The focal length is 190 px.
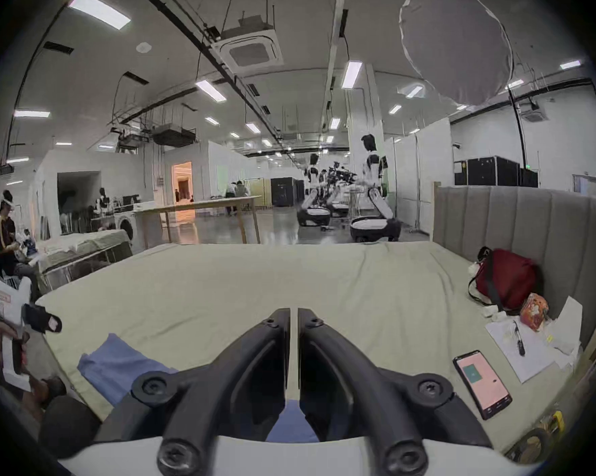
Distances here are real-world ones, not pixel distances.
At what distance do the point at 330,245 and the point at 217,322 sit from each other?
80.8cm

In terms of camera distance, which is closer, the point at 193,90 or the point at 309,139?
the point at 193,90

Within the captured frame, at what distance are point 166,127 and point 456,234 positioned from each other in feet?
24.91

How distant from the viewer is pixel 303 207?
13.456 feet

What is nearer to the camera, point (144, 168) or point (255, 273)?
point (255, 273)

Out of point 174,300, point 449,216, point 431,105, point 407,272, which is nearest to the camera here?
point 174,300

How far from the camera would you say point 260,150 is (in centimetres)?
807.1

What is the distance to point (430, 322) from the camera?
1.238 ft

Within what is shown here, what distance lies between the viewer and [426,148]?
94.19 inches

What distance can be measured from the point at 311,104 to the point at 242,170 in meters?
4.51

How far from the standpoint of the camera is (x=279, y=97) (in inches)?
267.28

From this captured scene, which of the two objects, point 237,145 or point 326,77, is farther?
point 237,145

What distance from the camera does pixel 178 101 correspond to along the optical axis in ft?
18.51

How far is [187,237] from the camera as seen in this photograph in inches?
155.94

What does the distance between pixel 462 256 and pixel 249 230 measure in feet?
13.43

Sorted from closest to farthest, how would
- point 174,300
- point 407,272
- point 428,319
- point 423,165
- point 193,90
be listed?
point 428,319 < point 174,300 < point 407,272 < point 423,165 < point 193,90

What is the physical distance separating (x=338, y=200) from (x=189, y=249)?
4.62 meters

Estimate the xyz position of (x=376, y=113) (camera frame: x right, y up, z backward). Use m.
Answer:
(2.553, 3.975, -4.951)

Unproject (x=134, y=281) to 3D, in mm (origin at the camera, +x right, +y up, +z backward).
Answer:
(-737, -207, -641)

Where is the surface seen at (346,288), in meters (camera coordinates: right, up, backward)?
(0.163, -0.168, -0.611)

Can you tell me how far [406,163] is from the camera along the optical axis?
10.504 ft

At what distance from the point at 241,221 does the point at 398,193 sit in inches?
134.22

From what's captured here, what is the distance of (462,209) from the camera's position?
2.313 ft
